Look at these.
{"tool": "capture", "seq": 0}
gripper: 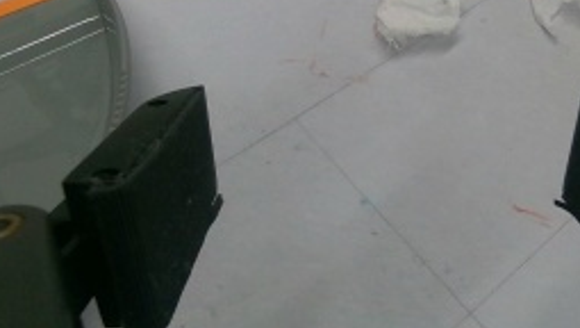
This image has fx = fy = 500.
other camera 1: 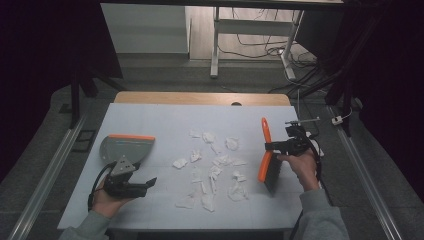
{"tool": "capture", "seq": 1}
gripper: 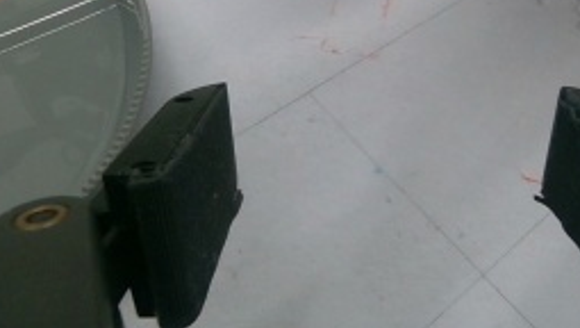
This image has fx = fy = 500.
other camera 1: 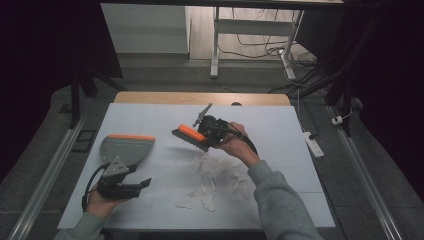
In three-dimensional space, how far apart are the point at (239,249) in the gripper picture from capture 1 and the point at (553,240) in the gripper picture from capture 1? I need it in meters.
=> 0.104 m
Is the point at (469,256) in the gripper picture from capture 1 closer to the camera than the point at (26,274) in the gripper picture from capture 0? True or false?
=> false
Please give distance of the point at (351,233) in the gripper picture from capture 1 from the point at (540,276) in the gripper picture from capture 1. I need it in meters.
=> 0.063 m
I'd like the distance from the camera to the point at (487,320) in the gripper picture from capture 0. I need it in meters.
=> 0.145 m
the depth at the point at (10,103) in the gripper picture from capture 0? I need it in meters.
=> 0.202 m
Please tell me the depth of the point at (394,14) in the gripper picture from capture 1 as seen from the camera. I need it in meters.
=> 0.210 m
